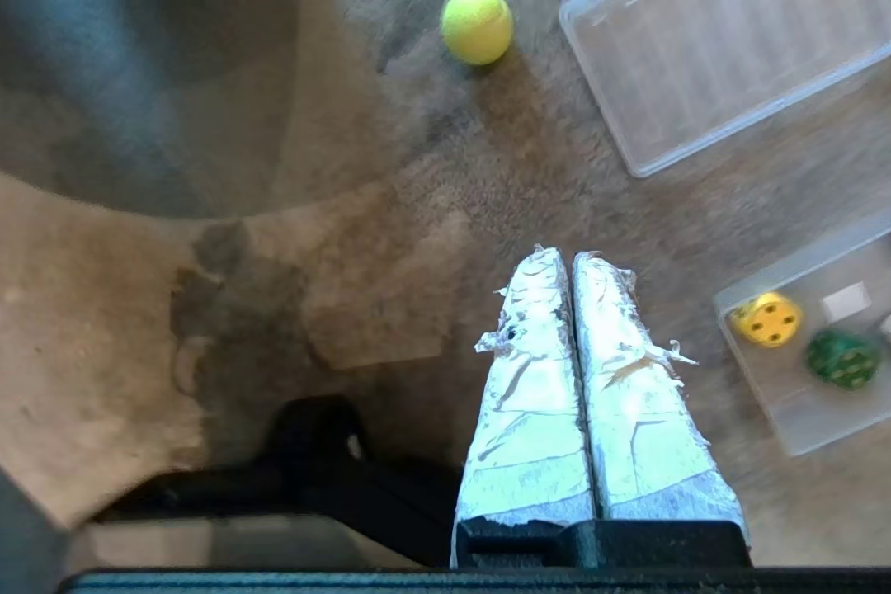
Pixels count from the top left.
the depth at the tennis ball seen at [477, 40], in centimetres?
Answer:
Estimated at 50 centimetres.
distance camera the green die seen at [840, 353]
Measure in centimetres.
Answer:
Looks like 53 centimetres.
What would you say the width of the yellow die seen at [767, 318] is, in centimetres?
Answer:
Something like 6 centimetres.
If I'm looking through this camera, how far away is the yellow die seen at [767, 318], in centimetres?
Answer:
About 53 centimetres.
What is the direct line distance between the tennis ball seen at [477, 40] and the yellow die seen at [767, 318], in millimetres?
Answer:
Approximately 392 millimetres.
